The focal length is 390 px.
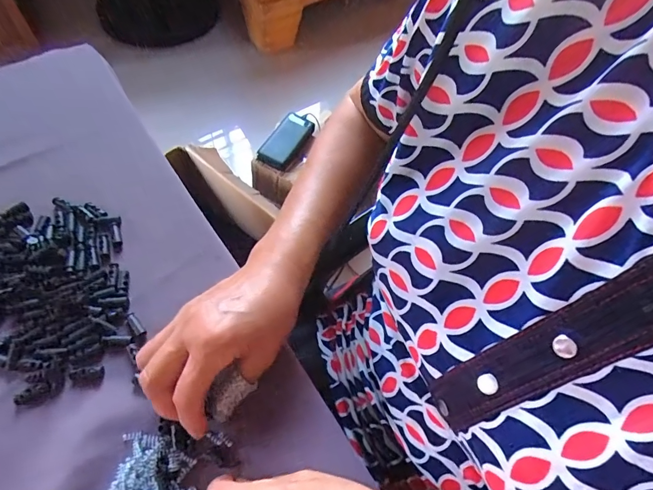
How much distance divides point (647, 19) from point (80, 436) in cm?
42.0

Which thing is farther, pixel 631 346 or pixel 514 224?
pixel 514 224

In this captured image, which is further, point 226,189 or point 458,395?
point 226,189

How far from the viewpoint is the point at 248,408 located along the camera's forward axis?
12.33 inches

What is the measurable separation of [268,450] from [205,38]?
139.1cm

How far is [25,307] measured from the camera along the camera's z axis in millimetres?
340

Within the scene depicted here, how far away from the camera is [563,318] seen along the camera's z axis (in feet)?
0.60

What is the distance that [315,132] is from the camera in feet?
3.19

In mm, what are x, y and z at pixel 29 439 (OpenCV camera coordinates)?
(-222, 145, 294)

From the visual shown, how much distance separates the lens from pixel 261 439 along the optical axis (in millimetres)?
305

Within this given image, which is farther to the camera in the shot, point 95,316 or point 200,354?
point 95,316

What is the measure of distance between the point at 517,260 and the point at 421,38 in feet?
0.55

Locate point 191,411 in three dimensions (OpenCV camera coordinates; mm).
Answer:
(-91, 113, 265)

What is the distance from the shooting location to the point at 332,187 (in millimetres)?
362

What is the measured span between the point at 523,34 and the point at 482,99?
1.32 inches

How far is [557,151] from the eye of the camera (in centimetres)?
18.2

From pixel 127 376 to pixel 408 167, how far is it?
0.901ft

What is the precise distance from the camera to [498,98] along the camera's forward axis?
0.21 meters

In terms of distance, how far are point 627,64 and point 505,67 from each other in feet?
0.17

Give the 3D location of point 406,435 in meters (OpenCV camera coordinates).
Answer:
(0.061, 0.146, 0.300)

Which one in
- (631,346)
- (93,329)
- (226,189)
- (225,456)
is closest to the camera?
(631,346)

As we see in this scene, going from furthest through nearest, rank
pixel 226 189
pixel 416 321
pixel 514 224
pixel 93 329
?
pixel 226 189 > pixel 93 329 > pixel 416 321 > pixel 514 224

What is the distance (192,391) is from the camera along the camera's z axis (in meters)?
0.26
